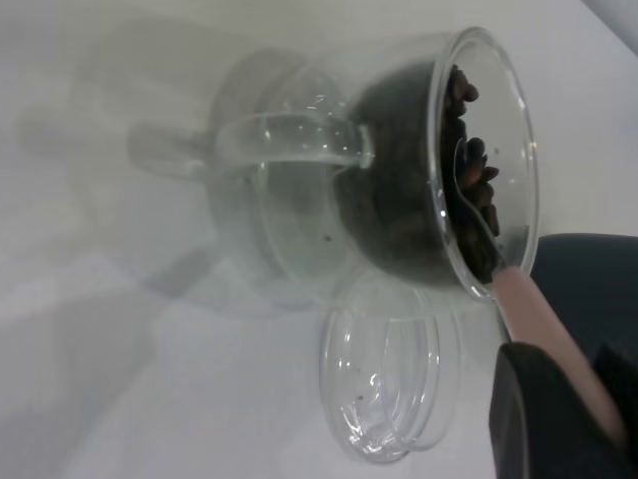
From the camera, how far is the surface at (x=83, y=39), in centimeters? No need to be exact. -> 18 cm
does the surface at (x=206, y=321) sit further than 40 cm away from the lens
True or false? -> false
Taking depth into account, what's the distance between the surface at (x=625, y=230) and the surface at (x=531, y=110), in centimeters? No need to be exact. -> 28 cm
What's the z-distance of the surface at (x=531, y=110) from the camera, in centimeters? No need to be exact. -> 47 cm
